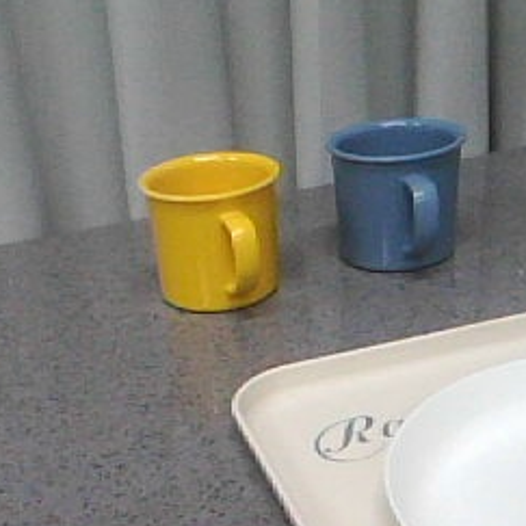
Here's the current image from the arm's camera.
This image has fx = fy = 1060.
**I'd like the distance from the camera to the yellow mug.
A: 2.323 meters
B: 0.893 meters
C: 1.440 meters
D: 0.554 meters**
D

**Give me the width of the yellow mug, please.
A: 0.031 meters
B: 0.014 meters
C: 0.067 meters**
C

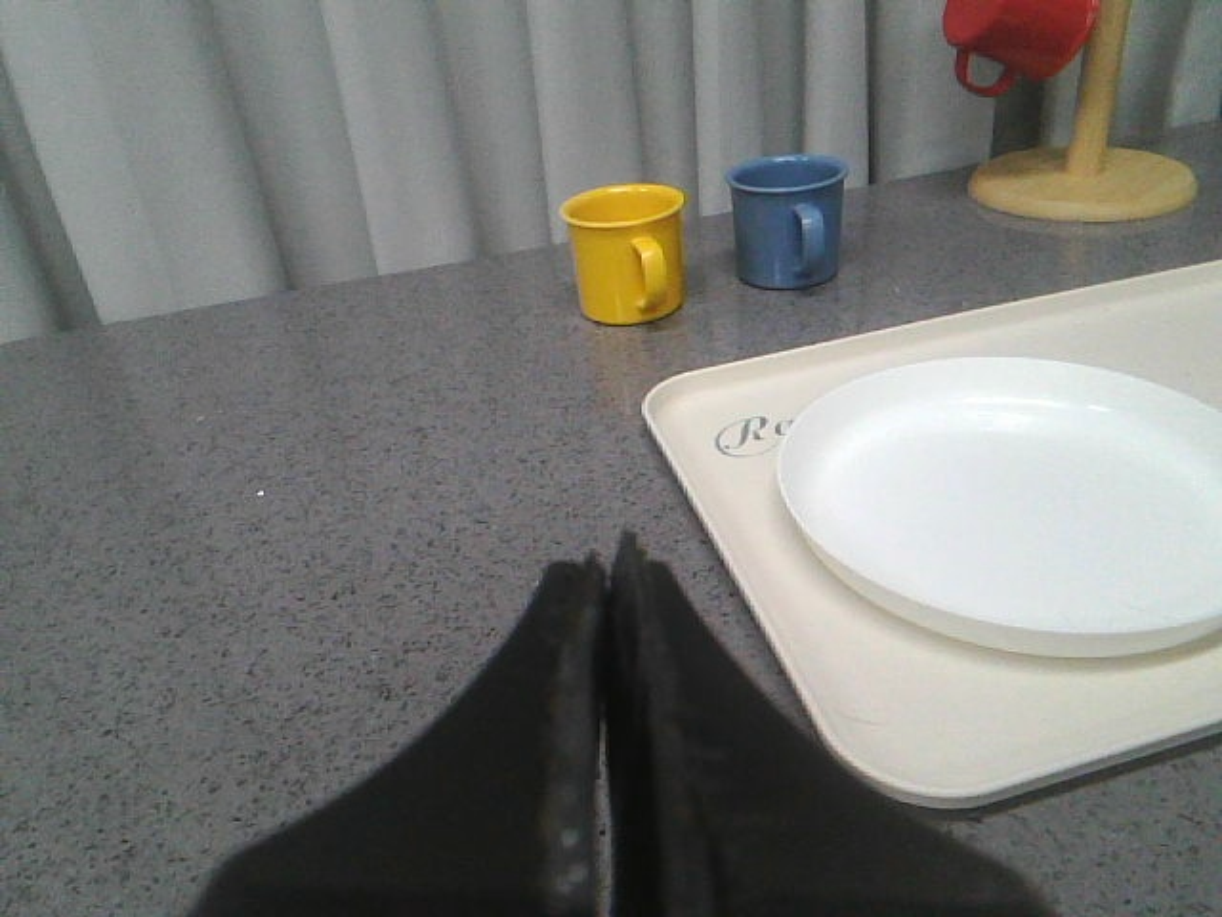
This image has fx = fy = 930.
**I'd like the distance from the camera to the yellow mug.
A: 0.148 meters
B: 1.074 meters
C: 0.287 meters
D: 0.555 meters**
D

